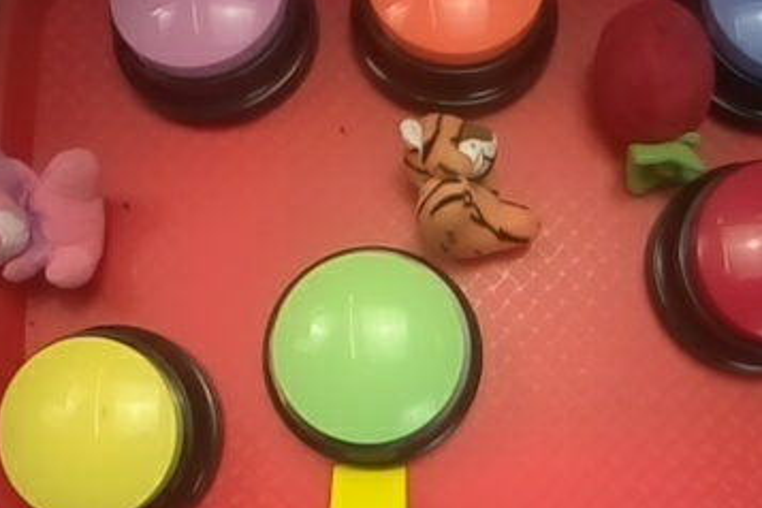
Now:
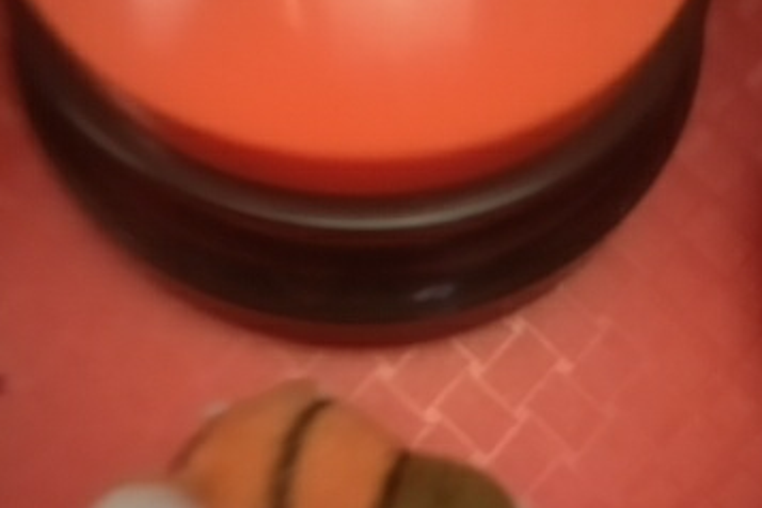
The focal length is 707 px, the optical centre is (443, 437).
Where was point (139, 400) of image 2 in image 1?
[386, 136]
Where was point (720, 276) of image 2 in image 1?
[568, 101]
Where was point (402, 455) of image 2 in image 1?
[465, 123]
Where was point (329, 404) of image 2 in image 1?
[447, 115]
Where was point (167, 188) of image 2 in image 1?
[408, 65]
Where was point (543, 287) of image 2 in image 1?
[507, 100]
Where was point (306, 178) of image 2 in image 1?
[443, 61]
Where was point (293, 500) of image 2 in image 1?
[441, 126]
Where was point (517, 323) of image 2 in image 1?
[501, 115]
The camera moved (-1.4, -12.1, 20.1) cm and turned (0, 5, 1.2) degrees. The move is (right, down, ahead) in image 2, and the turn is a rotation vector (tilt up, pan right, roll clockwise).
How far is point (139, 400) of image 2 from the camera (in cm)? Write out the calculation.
Match in image 1: (386, 136)
Lens distortion: small
Corrected for the turn = (386, 136) rotated by (0, -5, -1.2) degrees = (317, 135)
Parallax in y = 135 - 400 = -265 px
Pixels from centre = 135 - 437 = -302 px
Depth = (focal length * move down - pixels from centre * move ahead) / parallax = (707 * (-12.1) - (-302) * 20.1) / (-265) = (-8554.7 - (-6070.2)) / (-265) = -2484.5 / (-265) = 9.4 cm
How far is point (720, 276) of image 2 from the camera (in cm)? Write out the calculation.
Match in image 1: (568, 101)
Lens distortion: small
Corrected for the turn = (568, 101) rotated by (0, -5, -1.2) degrees = (498, 103)
Parallax in x = 498 - 720 = -222 px
Pixels from centre = 498 - 443 = 55 px
Depth = (focal length * move right - pixels from centre * move ahead) / parallax = (707 * (-1.4) - 55 * 20.1) / (-222) = (-989.8 - 1105.5) / (-222) = -2095.3 / (-222) = 9.4 cm
